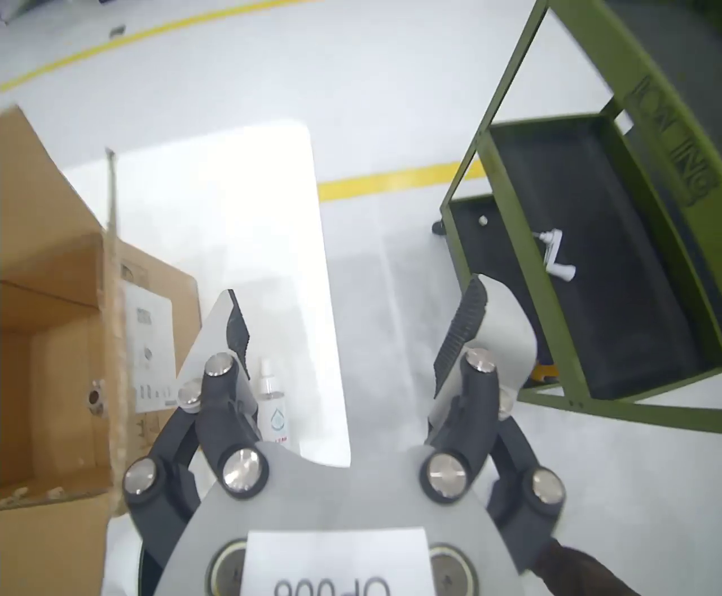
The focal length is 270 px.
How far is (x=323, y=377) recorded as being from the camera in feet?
1.192

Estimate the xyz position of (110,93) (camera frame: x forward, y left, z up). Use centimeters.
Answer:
(141.7, 136.4, 112.5)

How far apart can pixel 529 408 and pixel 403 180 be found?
98.7 centimetres

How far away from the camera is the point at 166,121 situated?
4.370 feet

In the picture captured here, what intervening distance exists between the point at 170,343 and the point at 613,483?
51.77 inches

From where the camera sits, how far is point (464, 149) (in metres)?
1.193

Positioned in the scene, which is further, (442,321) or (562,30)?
(562,30)

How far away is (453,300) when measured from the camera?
3.250 ft

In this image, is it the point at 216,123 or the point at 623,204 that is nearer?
the point at 623,204

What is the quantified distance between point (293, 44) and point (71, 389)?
1.871 m

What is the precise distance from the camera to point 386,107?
50.59 inches

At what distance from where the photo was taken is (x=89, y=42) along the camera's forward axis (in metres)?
1.578

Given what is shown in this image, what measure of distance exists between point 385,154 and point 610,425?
1348 mm

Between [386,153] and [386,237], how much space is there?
1.399ft

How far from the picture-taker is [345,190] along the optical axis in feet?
3.781

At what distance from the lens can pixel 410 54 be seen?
1388 mm

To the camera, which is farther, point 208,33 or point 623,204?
point 208,33

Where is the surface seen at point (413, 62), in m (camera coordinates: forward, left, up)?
(1.370, -0.335, 1.213)

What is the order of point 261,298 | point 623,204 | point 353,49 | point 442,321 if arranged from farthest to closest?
1. point 353,49
2. point 442,321
3. point 623,204
4. point 261,298

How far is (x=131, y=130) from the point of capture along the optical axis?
52.23 inches

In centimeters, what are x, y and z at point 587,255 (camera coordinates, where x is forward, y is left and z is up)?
(57.7, -53.3, 7.9)

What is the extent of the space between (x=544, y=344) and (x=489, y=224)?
435mm

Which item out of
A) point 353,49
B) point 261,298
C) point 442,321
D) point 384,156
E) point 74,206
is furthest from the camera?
point 353,49
